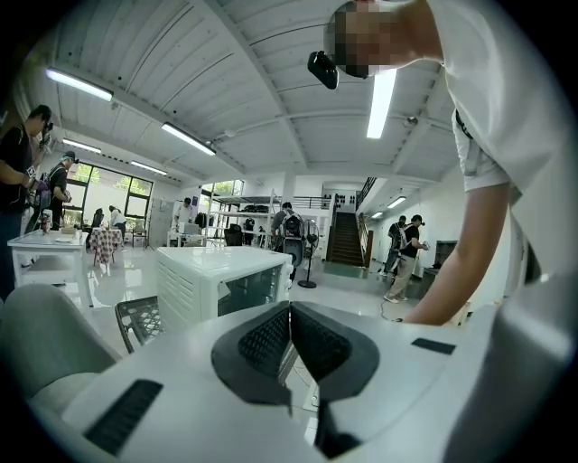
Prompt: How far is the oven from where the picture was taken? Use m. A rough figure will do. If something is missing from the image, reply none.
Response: 0.2 m

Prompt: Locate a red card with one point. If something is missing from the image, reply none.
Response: none

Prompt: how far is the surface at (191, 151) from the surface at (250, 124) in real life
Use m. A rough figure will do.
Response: 2.0 m

